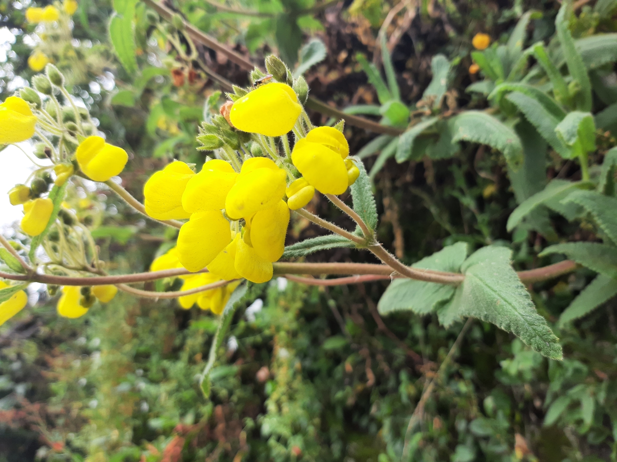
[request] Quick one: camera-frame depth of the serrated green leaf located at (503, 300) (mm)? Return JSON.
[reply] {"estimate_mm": 81}
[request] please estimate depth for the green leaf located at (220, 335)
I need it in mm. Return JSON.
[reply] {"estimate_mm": 106}
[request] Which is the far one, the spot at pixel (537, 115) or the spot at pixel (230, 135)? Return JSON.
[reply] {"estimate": "spot at pixel (537, 115)"}
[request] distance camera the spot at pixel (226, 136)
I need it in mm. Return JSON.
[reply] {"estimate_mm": 79}
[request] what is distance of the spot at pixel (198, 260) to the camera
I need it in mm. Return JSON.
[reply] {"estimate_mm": 73}
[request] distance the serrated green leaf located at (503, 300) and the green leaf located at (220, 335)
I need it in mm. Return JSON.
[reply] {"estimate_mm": 69}
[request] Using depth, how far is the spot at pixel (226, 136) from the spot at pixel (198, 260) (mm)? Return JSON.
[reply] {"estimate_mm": 25}
